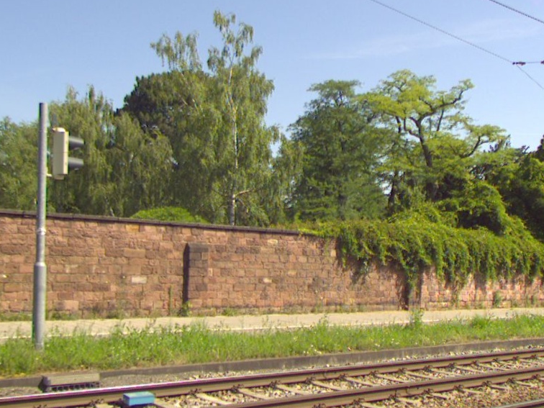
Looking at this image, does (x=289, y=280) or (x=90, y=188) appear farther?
(x=90, y=188)

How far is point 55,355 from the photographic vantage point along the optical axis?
8717 mm

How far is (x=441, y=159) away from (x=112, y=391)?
36.4 meters

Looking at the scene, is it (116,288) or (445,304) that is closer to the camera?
(116,288)

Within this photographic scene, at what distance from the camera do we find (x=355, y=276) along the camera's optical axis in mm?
19973

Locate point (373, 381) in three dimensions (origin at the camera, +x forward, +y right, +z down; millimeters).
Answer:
(9867, 1425, 2398)

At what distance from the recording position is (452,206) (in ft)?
84.7

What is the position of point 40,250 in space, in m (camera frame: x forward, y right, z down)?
(14.28, -4.64, 0.90)

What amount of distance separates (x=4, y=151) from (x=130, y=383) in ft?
183

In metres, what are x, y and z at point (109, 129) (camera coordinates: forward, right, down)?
(45.44, -10.21, -4.47)

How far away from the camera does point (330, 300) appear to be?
1933 cm

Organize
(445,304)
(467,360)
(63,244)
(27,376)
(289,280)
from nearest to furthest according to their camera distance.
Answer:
(27,376)
(467,360)
(63,244)
(289,280)
(445,304)

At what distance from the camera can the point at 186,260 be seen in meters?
16.3

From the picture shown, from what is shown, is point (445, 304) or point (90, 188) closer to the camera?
point (445, 304)

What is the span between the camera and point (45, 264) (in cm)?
1431

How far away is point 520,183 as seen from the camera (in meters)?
28.0

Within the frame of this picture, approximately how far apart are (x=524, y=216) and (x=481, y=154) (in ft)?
60.6

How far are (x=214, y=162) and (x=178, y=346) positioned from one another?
26.2m

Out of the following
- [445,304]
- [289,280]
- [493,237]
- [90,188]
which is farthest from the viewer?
[90,188]

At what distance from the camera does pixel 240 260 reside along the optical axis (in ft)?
57.2

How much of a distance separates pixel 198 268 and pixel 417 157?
3129 centimetres

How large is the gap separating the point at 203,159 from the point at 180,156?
1093mm

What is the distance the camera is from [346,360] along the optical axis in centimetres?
1125
